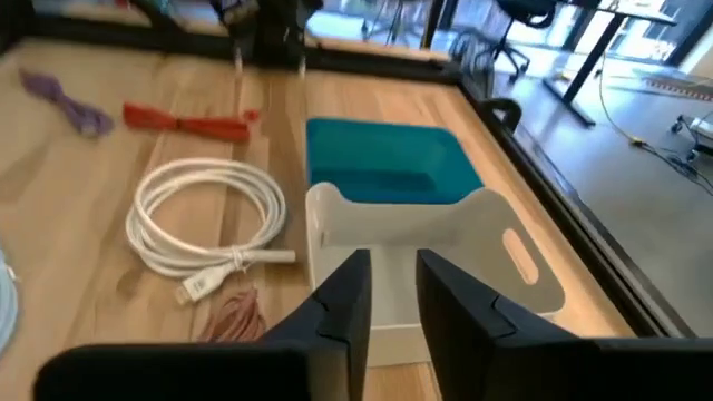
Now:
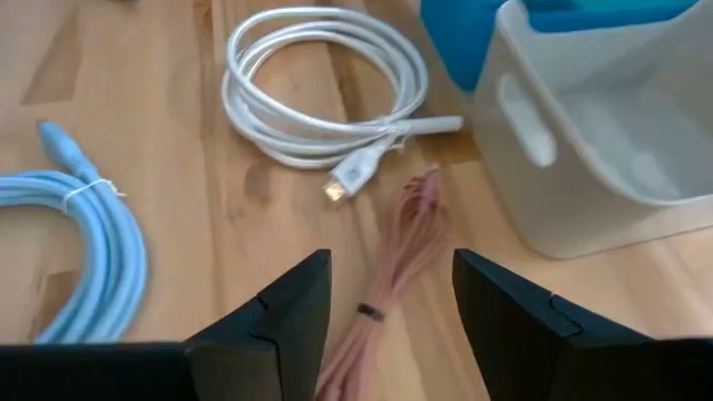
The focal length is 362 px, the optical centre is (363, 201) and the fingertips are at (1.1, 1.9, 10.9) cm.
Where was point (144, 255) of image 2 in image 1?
[14, 317]
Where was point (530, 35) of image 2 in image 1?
[343, 203]
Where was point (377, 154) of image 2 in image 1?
[223, 272]
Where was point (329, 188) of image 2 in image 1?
[177, 293]
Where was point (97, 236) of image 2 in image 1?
out of view
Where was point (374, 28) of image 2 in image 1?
[262, 179]
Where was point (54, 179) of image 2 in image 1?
out of view
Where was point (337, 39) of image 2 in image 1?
[232, 184]
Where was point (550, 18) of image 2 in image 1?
[361, 194]
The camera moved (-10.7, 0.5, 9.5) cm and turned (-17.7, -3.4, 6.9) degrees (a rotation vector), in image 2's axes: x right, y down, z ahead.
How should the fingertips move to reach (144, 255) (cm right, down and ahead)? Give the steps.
Same point in image 1: (14, 317)
Lens distortion: small
With the camera's turn undone = (14, 317) rotated by (17.7, 3.4, -6.9) degrees = (80, 234)
Disparity in x = 80 - 144 = -64 px
Pixels from centre = 80 - 363 = -283 px
Depth = (focal length · move right - pixels from centre · move ahead) / disparity = (362 · (-10.7) - (-283) · 9.5) / (-64) = (-3873.4 - (-2688.5)) / (-64) = -1184.9 / (-64) = 18.5 cm
Right of the camera ≈ -11.4 cm
Down from the camera ≈ 2.8 cm
From the fingertips = (right, down, depth) - fingertips = (-11.4, 2.8, 18.5) - (1.1, 1.9, 10.9) = (-12.5, 0.9, 7.6) cm
Is that point where the fingertips would close? no
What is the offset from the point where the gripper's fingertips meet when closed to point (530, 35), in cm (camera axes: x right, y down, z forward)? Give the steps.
Same point in image 1: (343, 203)
Lens distortion: small
With the camera's turn undone = (343, 203) rotated by (17.7, 3.4, -6.9) degrees = (358, 89)
Disparity in x = 358 - 530 = -172 px
Pixels from centre = 358 - 363 = -5 px
Depth = (focal length · move right - pixels from centre · move ahead) / disparity = (362 · (-10.7) - (-5) · 9.5) / (-172) = (-3873.4 - (-47.5)) / (-172) = -3825.9 / (-172) = 22.2 cm
Right of the camera ≈ 10.4 cm
Down from the camera ≈ -10.3 cm
From the fingertips = (right, down, depth) - fingertips = (10.4, -10.3, 22.2) - (1.1, 1.9, 10.9) = (9.3, -12.2, 11.3) cm
Is that point where the fingertips would close? no
